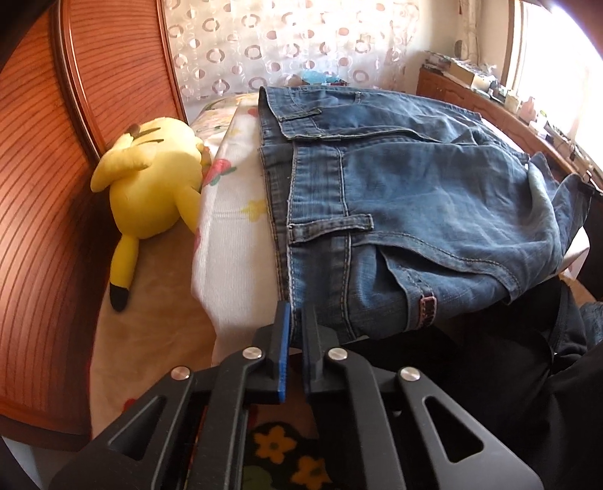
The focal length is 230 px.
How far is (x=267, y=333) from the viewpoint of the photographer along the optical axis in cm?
9.5

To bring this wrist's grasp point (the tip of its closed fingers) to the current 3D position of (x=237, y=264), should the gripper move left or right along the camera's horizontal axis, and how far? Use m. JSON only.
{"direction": "left", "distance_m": 0.038}

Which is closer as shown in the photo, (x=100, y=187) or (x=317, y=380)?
(x=317, y=380)

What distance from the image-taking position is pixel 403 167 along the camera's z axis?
0.635ft

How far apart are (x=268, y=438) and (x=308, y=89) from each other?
57.7 cm

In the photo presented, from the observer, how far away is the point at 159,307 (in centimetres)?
37.5

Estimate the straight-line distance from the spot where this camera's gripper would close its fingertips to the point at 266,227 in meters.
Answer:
0.07

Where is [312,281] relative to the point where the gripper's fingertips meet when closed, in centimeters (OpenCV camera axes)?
(1.0, -1.9, 0.4)

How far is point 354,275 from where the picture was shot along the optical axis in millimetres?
125

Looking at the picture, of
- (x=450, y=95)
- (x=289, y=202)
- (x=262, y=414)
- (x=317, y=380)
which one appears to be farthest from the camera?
(x=450, y=95)

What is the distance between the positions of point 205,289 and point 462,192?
24.3 cm

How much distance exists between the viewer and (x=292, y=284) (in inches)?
5.29

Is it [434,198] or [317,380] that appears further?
[434,198]

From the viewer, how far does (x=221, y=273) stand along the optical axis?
0.15m

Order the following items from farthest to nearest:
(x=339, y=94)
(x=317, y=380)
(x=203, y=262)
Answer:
1. (x=339, y=94)
2. (x=203, y=262)
3. (x=317, y=380)

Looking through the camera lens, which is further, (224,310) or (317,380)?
(224,310)

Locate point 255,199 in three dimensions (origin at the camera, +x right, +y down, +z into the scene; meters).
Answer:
(-0.033, -0.047, 0.192)

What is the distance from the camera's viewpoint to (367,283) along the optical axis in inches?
4.75

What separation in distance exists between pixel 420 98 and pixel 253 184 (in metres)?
0.46

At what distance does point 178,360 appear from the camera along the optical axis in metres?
0.32

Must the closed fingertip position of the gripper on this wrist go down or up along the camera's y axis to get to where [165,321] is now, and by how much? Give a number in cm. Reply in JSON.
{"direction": "down", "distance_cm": 8.6}

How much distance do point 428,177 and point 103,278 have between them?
2.409 ft

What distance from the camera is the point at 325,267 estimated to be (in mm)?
136

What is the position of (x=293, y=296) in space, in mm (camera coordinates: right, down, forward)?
(-1, 24, 130)

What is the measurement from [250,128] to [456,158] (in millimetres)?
262

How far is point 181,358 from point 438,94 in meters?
2.45

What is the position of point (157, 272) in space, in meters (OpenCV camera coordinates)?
(-0.281, 0.036, 0.416)
